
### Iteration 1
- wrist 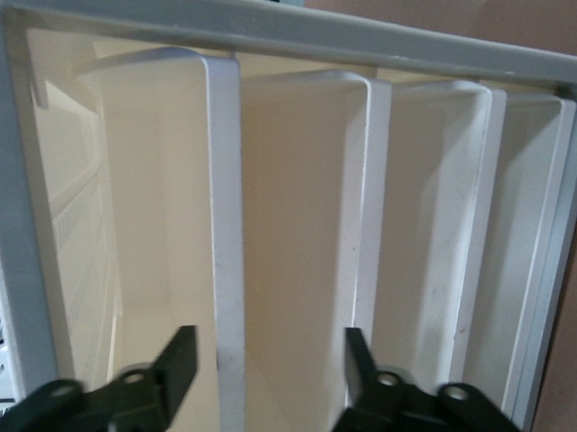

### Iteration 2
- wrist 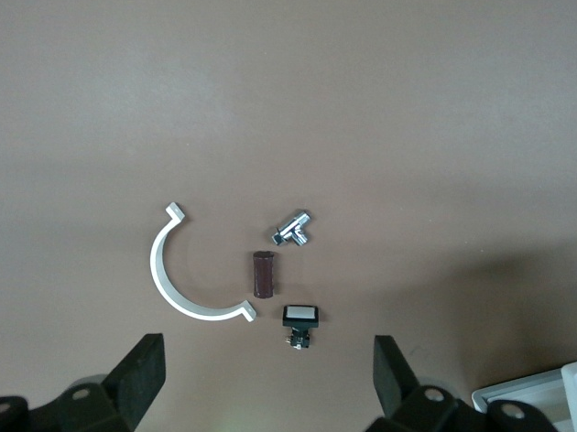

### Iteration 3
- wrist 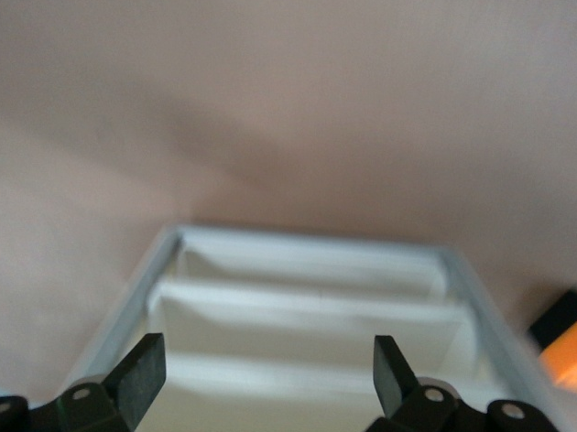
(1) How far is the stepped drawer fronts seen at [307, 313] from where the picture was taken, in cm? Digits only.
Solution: 28
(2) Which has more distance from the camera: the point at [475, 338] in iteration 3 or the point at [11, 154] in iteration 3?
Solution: point at [11, 154] in iteration 3
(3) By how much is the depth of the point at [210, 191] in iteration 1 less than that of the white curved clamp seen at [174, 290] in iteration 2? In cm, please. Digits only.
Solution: 39
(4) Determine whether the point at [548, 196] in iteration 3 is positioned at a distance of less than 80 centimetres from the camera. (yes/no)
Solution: yes
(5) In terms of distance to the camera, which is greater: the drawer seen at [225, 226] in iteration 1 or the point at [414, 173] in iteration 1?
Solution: point at [414, 173] in iteration 1
